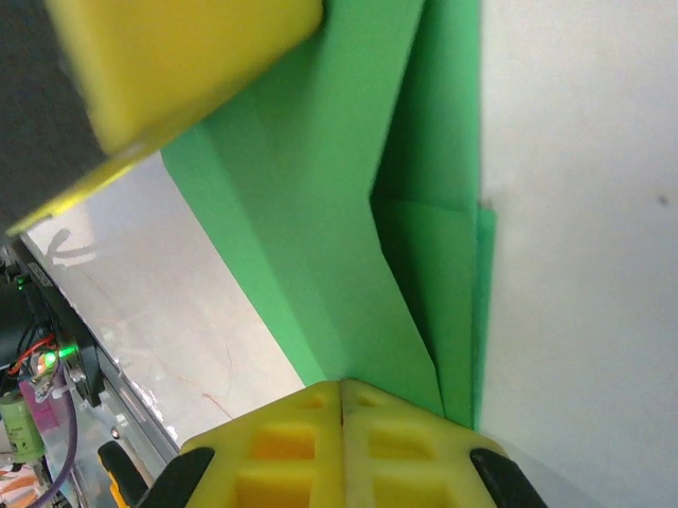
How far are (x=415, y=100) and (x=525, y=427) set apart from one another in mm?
53

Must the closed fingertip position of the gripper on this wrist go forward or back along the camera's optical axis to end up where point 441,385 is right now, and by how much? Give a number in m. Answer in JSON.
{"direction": "back", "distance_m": 0.020}

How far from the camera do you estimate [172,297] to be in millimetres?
154

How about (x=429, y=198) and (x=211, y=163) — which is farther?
(x=211, y=163)

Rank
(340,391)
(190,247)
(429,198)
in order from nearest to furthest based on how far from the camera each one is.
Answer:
1. (429,198)
2. (340,391)
3. (190,247)

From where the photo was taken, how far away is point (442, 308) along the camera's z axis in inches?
2.69

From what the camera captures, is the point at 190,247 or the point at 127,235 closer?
the point at 190,247

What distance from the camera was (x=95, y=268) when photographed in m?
0.220

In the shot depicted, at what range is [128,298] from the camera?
0.636ft

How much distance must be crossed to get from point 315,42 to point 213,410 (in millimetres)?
138

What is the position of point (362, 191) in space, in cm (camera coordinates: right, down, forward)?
(0.4, -1.1, 7.1)

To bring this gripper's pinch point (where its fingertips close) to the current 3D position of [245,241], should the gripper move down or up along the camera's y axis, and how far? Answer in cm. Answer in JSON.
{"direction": "up", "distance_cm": 3.7}

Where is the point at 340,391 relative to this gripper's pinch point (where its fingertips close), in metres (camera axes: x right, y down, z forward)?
(-0.001, -0.006, -0.009)

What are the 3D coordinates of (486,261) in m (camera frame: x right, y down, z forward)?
(0.022, 0.001, 0.061)

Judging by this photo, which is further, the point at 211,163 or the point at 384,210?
the point at 211,163

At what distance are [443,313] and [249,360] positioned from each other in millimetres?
75

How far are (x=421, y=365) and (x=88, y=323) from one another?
0.893ft

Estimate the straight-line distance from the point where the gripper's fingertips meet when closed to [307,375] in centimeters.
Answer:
1.4

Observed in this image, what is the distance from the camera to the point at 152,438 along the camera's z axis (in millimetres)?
244

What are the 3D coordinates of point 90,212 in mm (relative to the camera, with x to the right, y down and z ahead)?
(-117, -20, 196)

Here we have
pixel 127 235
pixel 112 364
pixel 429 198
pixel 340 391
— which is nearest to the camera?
pixel 429 198

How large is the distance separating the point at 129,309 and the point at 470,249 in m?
0.183

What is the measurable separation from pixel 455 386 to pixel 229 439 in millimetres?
38

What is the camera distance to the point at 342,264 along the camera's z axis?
0.081 meters

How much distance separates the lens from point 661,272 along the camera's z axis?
4.6 cm

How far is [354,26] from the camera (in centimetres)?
6.0

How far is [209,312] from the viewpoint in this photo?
5.31 inches
